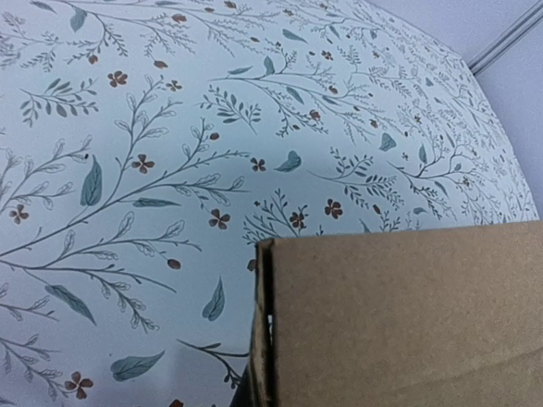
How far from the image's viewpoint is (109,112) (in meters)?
0.198

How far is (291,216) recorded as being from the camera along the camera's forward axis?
8.90 inches

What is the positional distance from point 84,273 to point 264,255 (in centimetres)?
14.0

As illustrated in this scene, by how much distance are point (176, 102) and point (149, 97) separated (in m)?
0.021

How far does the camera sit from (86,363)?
0.134 meters

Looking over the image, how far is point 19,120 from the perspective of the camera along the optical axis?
165 millimetres

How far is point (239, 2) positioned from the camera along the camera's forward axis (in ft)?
1.036

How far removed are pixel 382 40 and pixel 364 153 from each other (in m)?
0.267

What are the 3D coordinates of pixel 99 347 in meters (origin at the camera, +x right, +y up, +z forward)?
(-0.093, -0.077, 0.141)

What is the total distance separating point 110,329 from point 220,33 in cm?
27.2

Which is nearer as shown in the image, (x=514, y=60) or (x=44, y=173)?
(x=44, y=173)

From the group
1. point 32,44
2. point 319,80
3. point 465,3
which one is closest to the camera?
point 32,44

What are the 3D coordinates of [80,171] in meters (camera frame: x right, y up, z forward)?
(-0.121, 0.020, 0.174)

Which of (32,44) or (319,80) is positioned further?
(319,80)

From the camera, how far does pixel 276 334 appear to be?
4.9 cm

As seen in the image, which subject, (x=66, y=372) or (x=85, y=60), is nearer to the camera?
(x=66, y=372)

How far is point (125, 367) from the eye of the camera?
0.466 ft

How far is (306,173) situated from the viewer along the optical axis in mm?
248

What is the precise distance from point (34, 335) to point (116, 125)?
0.473 ft

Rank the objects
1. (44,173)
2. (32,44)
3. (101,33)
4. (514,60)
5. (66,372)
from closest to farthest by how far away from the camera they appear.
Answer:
(66,372) < (44,173) < (32,44) < (101,33) < (514,60)

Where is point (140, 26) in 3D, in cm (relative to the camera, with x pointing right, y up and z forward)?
(-12.0, 16.2, 24.1)

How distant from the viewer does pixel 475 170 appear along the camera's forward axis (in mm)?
393

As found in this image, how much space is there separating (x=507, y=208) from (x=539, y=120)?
1.042ft
